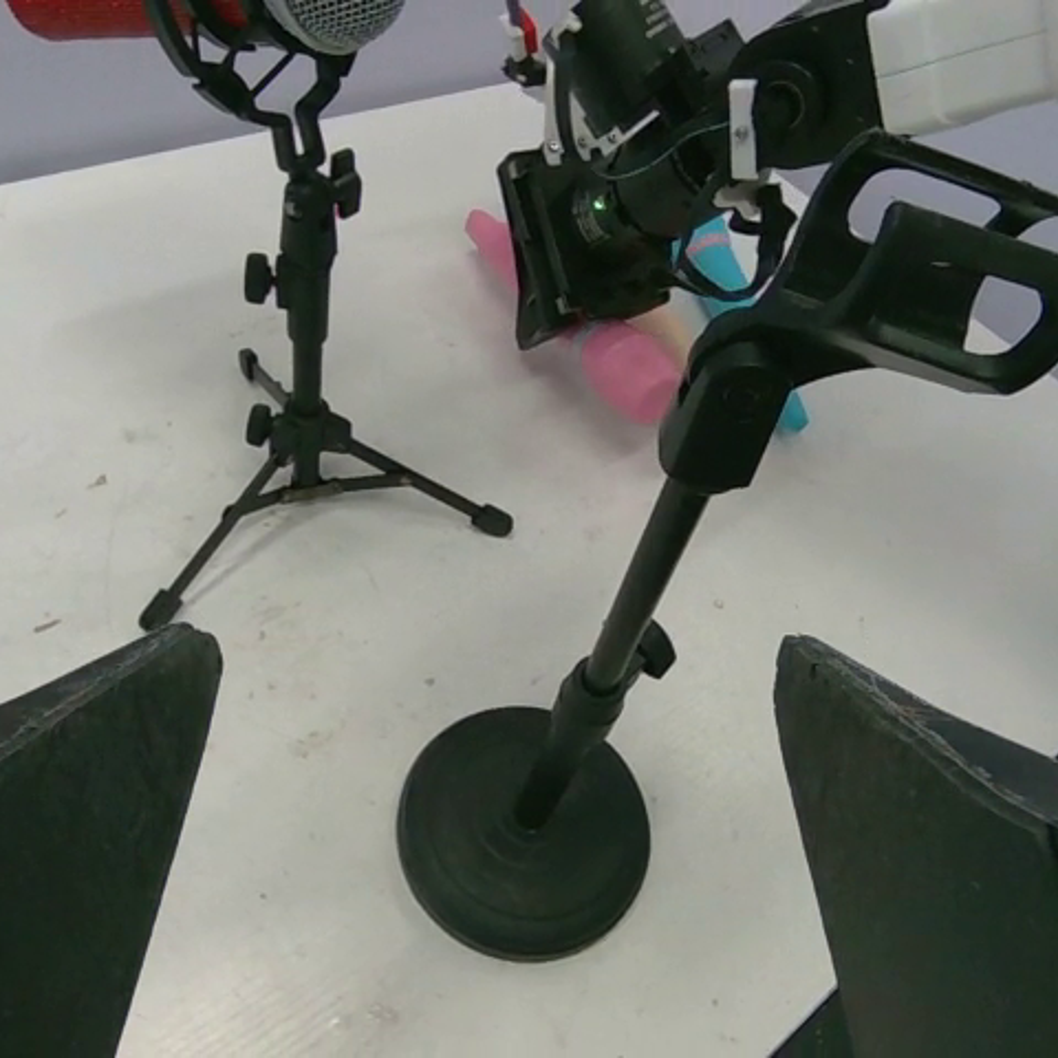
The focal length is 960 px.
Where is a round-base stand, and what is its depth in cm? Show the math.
Pixel: (525, 891)
Opposite edges: (408, 774), (634, 898)
Apparent span = sqrt((634 - 408)**2 + (898 - 774)**2) = 258 px
Real span ~ 11.4 cm
Distance = focal length * real span / apparent span = 960 * 11.4 / 258 = 42.4 cm
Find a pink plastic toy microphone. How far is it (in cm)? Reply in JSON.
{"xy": [629, 369], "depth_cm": 56.4}
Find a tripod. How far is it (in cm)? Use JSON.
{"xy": [298, 428], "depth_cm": 47.4}
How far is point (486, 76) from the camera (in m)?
0.87
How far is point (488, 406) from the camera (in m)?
0.61
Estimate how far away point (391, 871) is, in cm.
41.6
